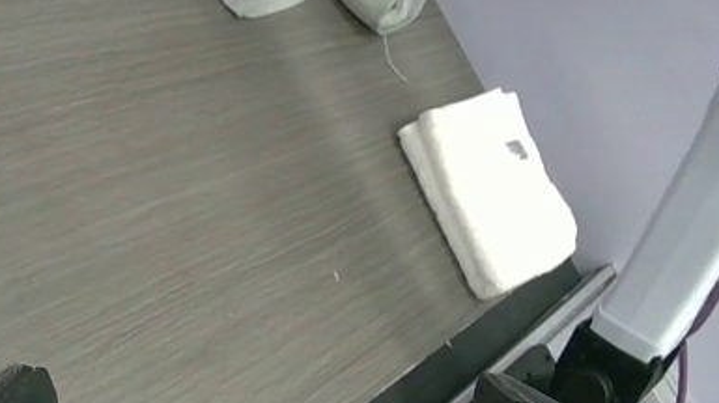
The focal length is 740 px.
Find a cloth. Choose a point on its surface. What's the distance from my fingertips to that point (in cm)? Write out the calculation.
Where the fingertips would meet: at (259, 377), depth ≈ 14.9 cm
Cloth: at (505, 219), depth ≈ 69.2 cm
Forward = object depth − fingertip depth = 69.2 − 14.9 = 54.3 cm
Right of the fingertips ≈ 22.0 cm
Down from the fingertips ≈ -8.3 cm
Straight-line distance = √(forward² + right² + down²) = √(54.3² + 22.0² + (-8.3)²) = 59.2 cm
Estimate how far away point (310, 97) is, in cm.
63.3
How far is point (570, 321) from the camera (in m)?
0.763
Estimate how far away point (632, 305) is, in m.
0.505
